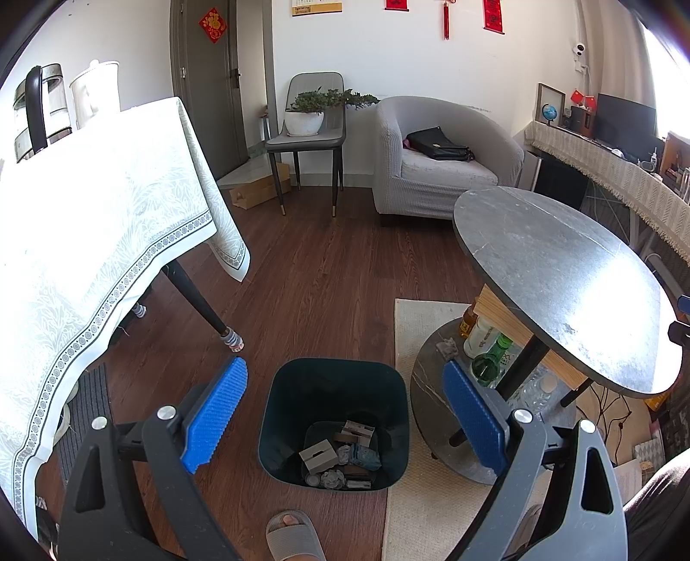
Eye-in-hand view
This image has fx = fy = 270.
Query: Say which is more distant from the camera: the surface at (444, 81) or the surface at (230, 263).
Result: surface at (444, 81)
Query: For this image, determine the depth of the surface at (258, 483). [centimeters] Leave out the unit.
Result: 48.5
Query: i need the depth for the surface at (351, 143)
[centimeters] Leave out the unit.
Result: 155.9
